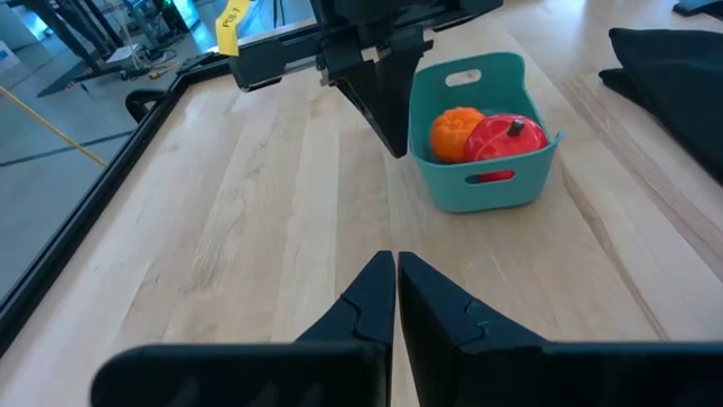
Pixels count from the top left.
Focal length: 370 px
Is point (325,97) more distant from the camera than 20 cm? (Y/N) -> Y
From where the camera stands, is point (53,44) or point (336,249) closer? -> point (336,249)
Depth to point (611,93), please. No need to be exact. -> 34 cm
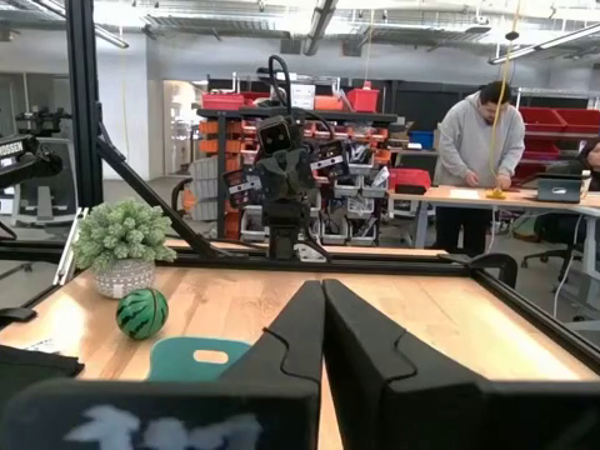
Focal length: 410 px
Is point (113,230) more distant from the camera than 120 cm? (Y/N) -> N
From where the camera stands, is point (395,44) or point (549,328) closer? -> point (549,328)
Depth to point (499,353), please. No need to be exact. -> 52 cm
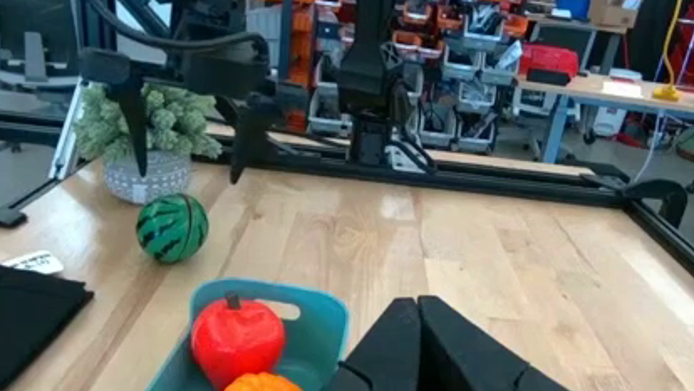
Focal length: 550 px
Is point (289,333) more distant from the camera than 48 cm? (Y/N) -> N
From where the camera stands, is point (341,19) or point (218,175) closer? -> point (218,175)
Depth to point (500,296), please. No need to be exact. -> 51 cm
